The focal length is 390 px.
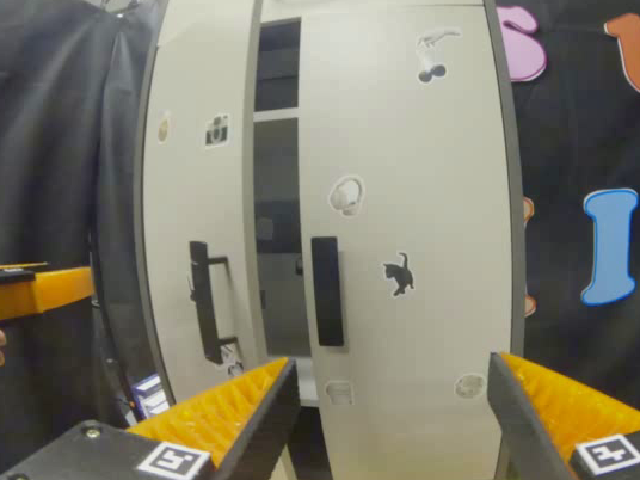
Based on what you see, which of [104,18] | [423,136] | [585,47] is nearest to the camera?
[423,136]

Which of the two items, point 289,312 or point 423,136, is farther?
point 289,312

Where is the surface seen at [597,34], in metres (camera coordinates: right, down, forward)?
(0.668, -0.575, 0.629)

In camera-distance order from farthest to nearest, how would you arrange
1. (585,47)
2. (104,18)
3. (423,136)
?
(104,18), (585,47), (423,136)

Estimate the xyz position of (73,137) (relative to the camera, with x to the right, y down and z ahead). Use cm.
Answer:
(-64.4, -26.5, 80.0)

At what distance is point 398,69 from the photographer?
42.1cm

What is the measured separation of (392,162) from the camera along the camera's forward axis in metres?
0.430

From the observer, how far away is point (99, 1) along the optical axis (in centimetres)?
76.7

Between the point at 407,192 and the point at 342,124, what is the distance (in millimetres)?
122

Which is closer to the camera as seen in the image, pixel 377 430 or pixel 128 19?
pixel 377 430

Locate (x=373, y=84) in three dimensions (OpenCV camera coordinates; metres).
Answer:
(0.060, -0.215, 0.429)

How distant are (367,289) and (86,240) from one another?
80.7 cm

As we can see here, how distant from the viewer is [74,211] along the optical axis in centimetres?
83.2

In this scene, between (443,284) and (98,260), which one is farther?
(98,260)

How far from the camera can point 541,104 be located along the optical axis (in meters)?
0.701

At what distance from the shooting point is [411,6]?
0.417 meters

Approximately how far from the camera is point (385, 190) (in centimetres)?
43.4

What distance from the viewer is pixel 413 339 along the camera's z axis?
443 mm

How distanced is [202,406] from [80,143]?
977 millimetres

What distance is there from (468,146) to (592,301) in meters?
0.645

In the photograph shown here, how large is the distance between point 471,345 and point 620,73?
0.830 m

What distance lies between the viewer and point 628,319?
0.712 metres

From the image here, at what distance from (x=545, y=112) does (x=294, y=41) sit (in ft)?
1.890
